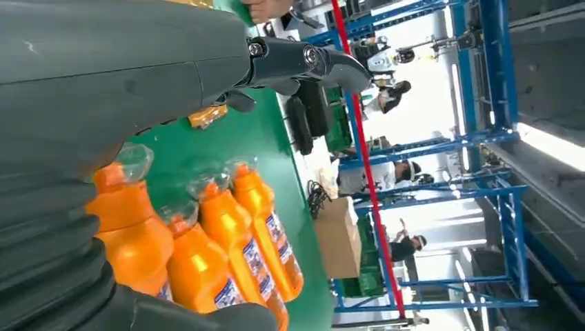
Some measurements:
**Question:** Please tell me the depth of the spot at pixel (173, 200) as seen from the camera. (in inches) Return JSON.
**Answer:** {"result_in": 15.5}

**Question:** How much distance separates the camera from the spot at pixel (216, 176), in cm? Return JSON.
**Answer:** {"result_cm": 42.5}

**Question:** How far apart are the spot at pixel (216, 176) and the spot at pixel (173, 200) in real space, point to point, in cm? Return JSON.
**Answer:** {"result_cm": 6.6}

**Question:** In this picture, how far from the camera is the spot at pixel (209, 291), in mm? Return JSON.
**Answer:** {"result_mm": 327}

